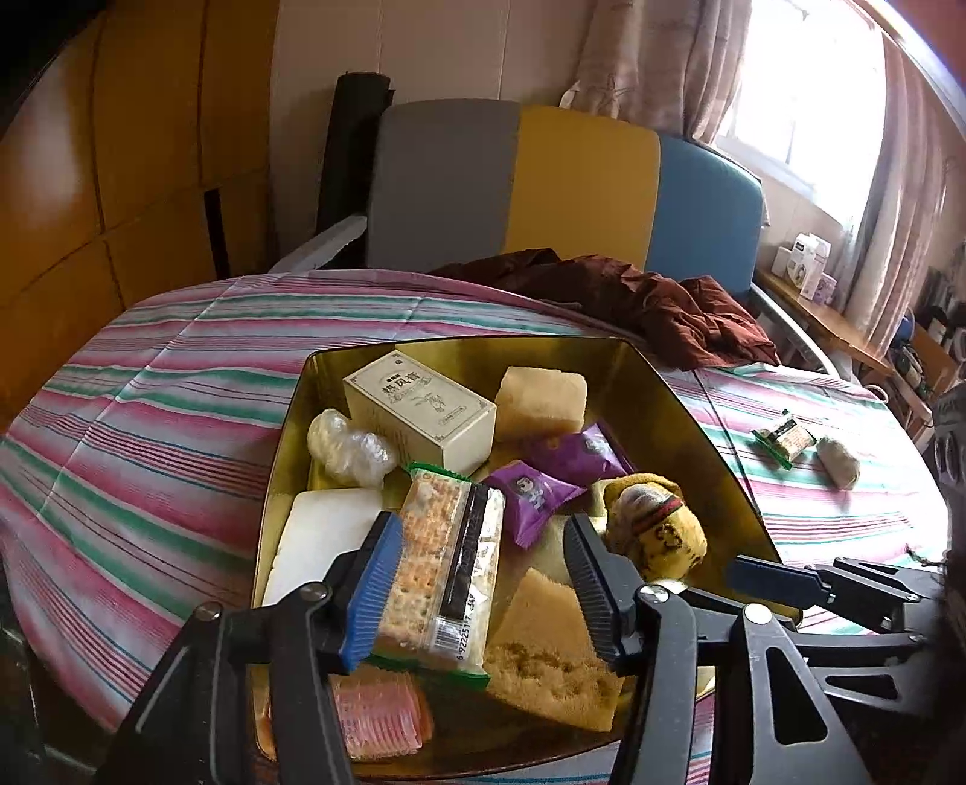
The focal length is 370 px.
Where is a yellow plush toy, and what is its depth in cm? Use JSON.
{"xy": [652, 527], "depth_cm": 17.3}
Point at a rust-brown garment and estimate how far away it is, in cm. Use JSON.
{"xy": [692, 322], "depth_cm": 39.2}
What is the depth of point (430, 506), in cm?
17.2
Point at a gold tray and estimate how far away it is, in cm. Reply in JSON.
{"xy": [481, 737], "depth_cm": 13.3}
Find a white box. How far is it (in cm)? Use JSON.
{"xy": [434, 421], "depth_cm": 21.9}
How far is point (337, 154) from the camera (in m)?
0.809
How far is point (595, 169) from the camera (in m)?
0.746
